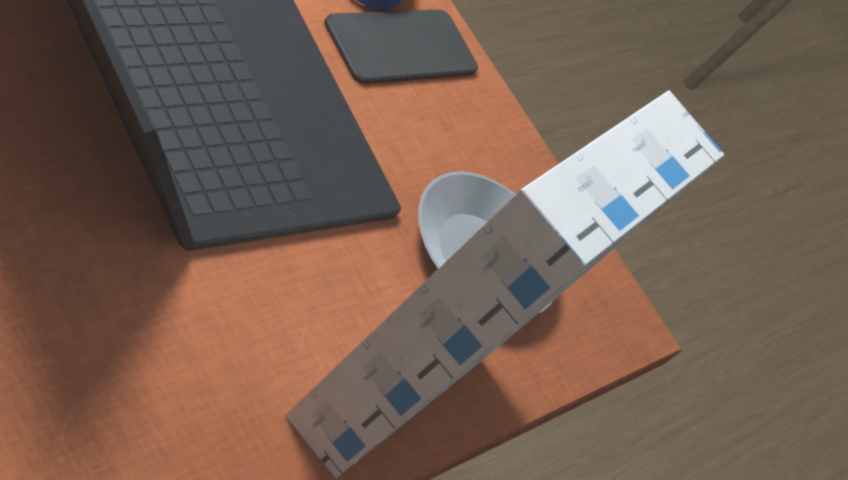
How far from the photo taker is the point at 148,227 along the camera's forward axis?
3.475 ft

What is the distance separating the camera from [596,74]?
2.978 m

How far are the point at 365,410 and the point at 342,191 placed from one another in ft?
0.785

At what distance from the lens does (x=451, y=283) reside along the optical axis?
900 mm

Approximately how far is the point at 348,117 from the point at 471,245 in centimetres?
36.7

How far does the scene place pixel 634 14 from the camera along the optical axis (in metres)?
3.180

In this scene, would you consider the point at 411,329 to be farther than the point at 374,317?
No

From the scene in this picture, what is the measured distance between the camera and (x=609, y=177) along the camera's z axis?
0.894 m

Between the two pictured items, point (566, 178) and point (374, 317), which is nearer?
point (566, 178)

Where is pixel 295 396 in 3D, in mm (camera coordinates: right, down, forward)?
(-91, 111, 1049)

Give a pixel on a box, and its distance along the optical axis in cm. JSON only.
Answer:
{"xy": [504, 278], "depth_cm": 87.5}

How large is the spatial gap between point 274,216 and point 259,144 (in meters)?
0.066

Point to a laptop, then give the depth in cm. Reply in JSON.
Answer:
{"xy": [235, 118], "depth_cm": 114.7}

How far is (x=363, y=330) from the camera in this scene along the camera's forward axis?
111.8 centimetres

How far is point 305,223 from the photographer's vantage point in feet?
3.703

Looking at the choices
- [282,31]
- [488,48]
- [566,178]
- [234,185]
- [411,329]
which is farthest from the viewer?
[488,48]

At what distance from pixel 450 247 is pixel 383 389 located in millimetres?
267

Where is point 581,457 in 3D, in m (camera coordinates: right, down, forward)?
(0.251, 0.347, 2.368)

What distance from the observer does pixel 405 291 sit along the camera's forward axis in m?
1.165
